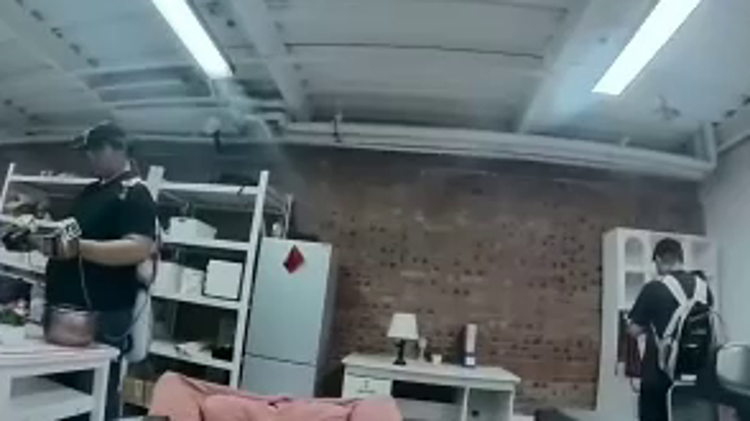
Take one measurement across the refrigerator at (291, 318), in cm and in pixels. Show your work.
Actual size ≈ 57.2 cm
Opposite edges: (251, 313), (329, 323)
Apparent size = √((329 − 251)² + (323 − 313)²) = 79 px
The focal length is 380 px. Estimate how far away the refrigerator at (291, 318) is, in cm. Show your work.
Distance from the camera = focal length × actual size / apparent size = 380 × 57.2 / 79 = 275.1 cm
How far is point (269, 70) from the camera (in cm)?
270.8
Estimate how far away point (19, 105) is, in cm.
359.9
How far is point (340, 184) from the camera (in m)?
3.483
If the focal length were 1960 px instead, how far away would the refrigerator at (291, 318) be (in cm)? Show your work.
Distance from the camera = focal length × actual size / apparent size = 1960 × 57.2 / 79 = 1419.1 cm
